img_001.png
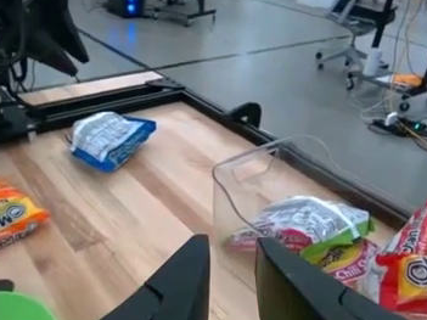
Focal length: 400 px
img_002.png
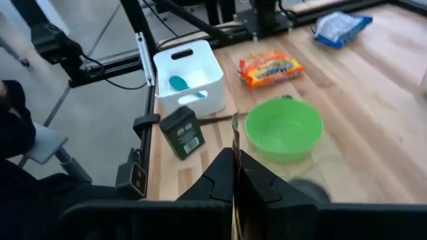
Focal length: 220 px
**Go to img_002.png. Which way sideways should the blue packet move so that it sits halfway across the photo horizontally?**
Left.

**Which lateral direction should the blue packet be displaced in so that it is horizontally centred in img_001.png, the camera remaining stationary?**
Right.

